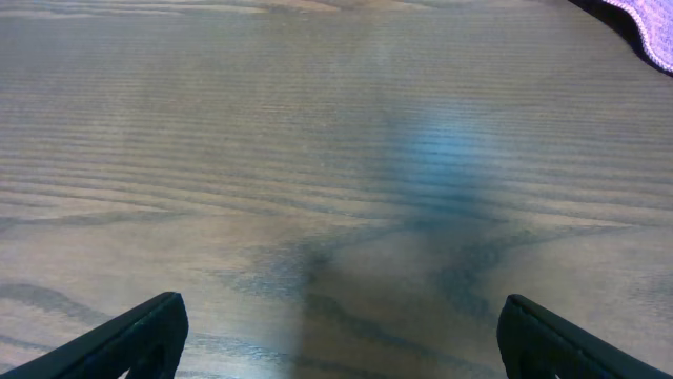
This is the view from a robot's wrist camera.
- How far left/right must the TCP travel to sit in line with the purple cloth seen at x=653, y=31 (centimetres)?
- Right by 21.9 centimetres
- Along the approach direction, how far must the gripper still advance to reach the purple cloth (centimetres)?
- 19.0 centimetres
